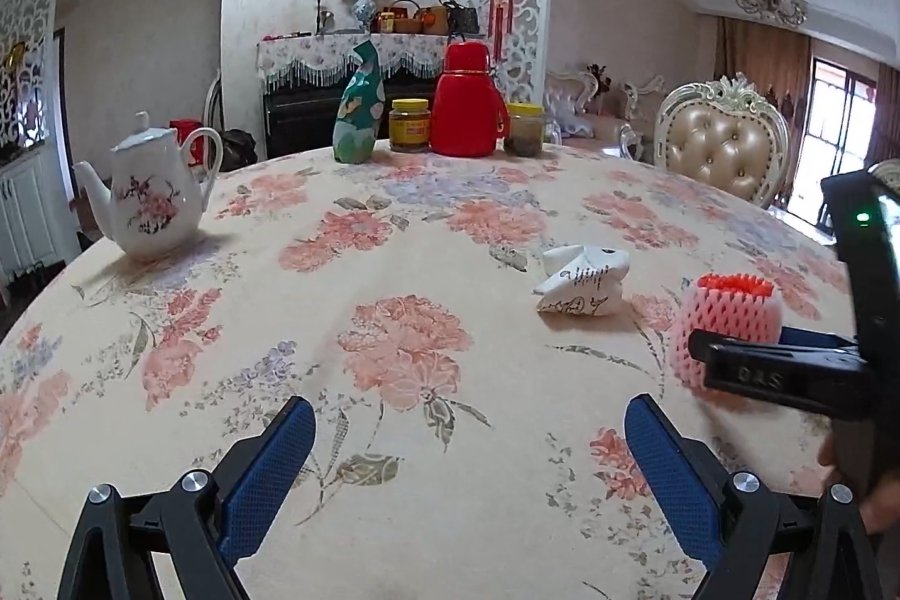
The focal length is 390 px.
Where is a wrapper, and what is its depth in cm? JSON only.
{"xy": [583, 282], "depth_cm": 27.9}
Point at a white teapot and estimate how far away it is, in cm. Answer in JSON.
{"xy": [149, 200], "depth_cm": 30.0}
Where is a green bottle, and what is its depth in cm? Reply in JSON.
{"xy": [357, 112], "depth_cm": 63.6}
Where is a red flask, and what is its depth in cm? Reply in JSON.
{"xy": [470, 100], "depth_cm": 68.9}
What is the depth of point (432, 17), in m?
2.127
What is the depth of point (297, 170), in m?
0.640
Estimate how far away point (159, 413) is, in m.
0.179
